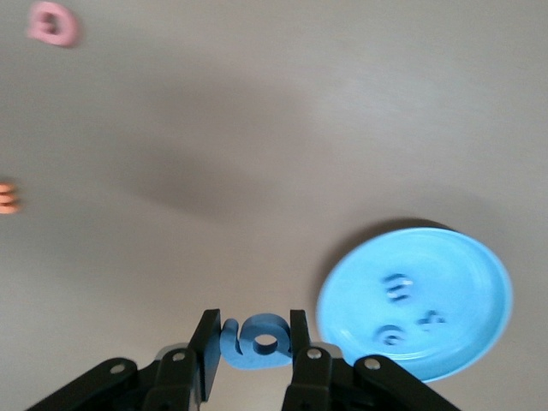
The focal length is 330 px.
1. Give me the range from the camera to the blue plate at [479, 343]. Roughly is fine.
roughly 14 inches
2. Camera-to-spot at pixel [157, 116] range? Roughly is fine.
roughly 12 inches
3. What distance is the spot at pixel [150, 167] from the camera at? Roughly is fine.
roughly 13 inches
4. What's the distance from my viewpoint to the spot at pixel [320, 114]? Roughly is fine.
roughly 12 inches
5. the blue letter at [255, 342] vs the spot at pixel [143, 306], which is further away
the spot at pixel [143, 306]
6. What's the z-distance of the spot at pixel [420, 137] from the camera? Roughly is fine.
roughly 12 inches
